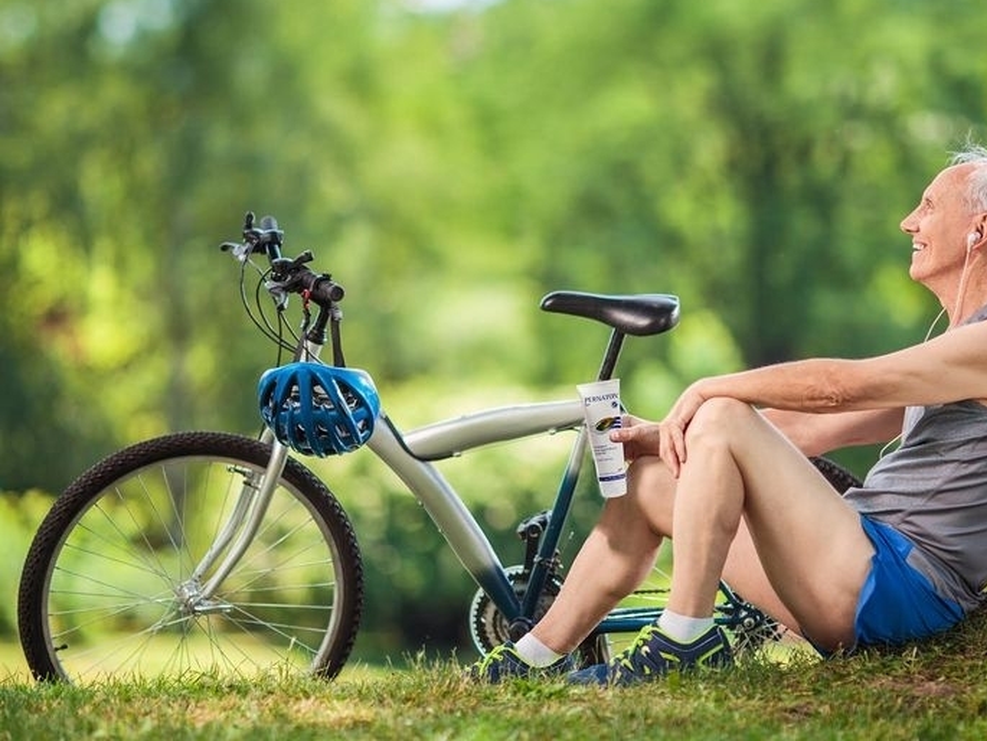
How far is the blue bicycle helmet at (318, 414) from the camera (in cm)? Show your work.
Endpoints: (258, 407), (380, 407)
Real size ≈ 28.9 cm
Size in pixels = 380 − 258 = 122 px
Focal length ≈ 2980 px
Depth = focal length × real size ÷ size in pixels = 2980 × 28.9 ÷ 122 = 705.9 cm
